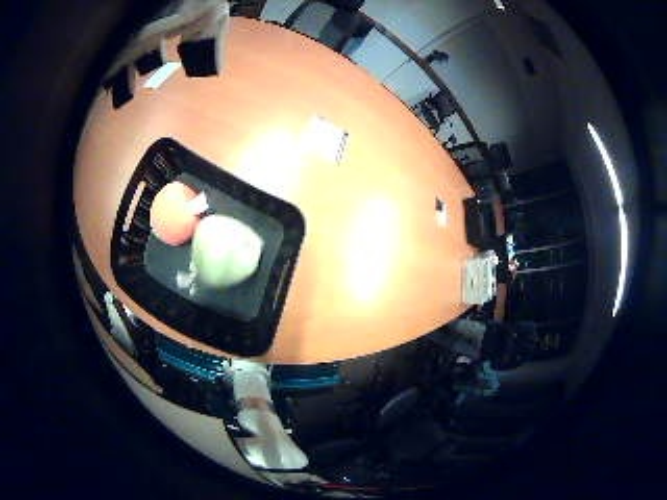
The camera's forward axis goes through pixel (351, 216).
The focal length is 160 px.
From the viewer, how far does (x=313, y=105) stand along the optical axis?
19.90 inches

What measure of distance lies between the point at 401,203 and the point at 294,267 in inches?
21.38

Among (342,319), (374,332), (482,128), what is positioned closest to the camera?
(342,319)

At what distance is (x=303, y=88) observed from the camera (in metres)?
0.491

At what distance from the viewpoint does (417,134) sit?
3.040 ft

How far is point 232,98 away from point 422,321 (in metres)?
1.202

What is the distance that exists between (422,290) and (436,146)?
3.441ft

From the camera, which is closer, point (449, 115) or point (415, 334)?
point (415, 334)

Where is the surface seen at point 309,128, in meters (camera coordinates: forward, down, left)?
(0.479, -0.289, 0.144)

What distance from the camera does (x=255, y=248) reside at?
24.7 cm

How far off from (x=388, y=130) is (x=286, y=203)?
0.694 meters

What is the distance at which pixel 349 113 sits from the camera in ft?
1.959

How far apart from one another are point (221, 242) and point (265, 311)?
0.181m

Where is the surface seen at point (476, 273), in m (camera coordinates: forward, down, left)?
(0.909, 0.458, -0.932)

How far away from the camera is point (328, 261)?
434 mm

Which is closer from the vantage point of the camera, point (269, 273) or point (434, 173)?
point (269, 273)

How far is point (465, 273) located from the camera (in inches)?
38.35

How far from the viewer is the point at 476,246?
47.44 inches

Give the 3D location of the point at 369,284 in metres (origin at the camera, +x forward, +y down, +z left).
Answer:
(0.498, 0.244, -0.063)

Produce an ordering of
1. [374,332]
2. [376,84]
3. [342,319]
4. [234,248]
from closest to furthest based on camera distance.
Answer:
[234,248] < [342,319] < [374,332] < [376,84]

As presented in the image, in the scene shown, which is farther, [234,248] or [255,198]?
[255,198]

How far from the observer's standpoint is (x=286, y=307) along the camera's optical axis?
0.344 m

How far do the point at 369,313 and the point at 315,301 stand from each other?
0.696ft
